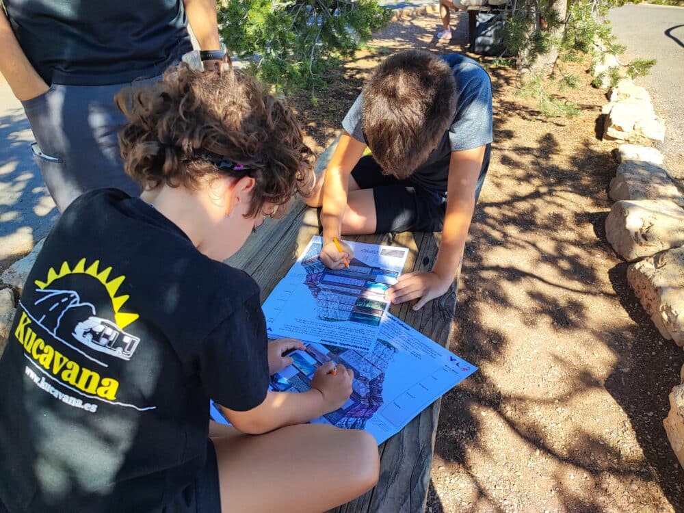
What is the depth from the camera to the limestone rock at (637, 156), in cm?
360.5
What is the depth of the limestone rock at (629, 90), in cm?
469.5
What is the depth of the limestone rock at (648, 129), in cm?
399.6
